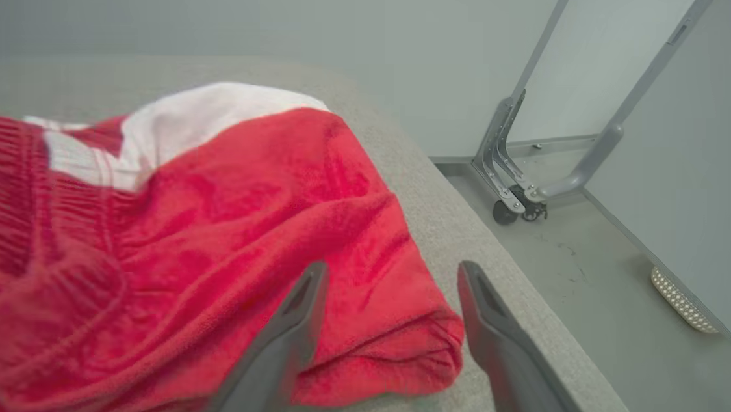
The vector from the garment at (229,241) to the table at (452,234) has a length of 12.8cm.
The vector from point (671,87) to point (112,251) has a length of 93.8cm.
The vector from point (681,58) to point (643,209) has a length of 31.8cm.
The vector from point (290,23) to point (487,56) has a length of 41.0cm.
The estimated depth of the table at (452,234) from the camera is 19.4cm.
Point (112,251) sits 11.5cm from the camera.
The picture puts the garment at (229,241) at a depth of 11.5cm.
